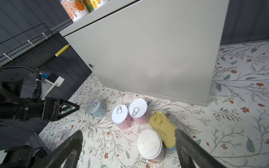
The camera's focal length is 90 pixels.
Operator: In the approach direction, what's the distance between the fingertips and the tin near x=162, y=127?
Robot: 13.2 cm
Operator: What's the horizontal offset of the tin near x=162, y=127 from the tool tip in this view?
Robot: Right 10.1 cm
